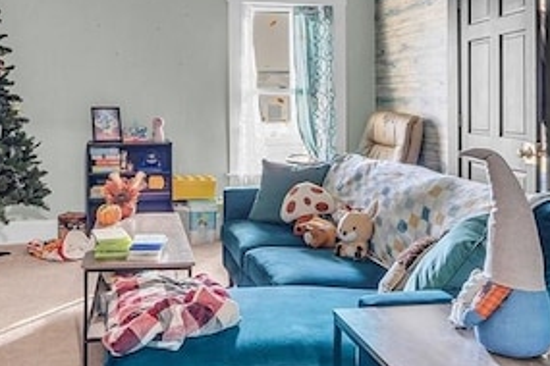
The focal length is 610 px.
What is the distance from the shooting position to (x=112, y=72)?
16.5 feet

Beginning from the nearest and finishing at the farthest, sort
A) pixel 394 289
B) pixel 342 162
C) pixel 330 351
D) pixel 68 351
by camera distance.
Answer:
1. pixel 330 351
2. pixel 394 289
3. pixel 68 351
4. pixel 342 162

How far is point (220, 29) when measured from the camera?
523 centimetres

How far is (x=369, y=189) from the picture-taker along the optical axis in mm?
3318

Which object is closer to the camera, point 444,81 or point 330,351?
point 330,351

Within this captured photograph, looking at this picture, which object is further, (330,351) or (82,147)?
(82,147)

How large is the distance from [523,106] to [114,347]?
2.88 meters

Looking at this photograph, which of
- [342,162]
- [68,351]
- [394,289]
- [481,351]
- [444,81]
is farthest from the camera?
[444,81]

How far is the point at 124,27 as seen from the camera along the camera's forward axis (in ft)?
16.4

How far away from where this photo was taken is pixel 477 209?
2.46 metres

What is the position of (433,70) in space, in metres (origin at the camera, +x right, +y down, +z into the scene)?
(1.19, -0.87, 4.71)

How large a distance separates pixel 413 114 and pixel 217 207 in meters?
1.74

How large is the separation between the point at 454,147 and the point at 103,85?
2.83m

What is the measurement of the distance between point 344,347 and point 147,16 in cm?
388

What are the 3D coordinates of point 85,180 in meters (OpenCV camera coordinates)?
(-1.56, -0.03, 4.95)

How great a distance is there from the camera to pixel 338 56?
5.51m

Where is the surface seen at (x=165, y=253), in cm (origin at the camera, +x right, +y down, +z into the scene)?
(-51, 31, 284)

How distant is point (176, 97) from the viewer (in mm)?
5205

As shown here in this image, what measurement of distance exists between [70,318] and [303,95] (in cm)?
303

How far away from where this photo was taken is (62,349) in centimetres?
291

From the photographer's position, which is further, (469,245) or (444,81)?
(444,81)

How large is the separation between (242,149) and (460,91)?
6.34 feet

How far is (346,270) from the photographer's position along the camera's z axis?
9.31 feet
